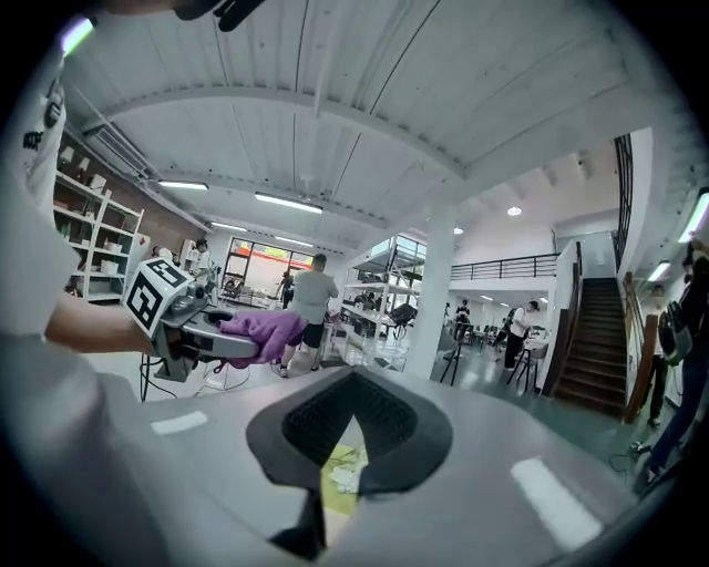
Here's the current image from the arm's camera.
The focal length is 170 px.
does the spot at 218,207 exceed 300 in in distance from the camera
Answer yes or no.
No

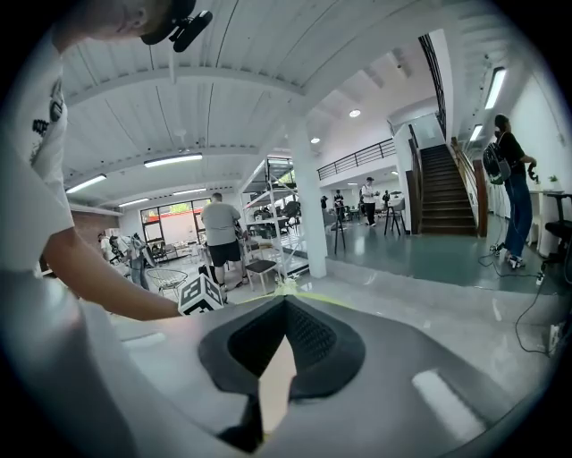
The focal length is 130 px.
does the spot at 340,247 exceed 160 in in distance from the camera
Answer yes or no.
No

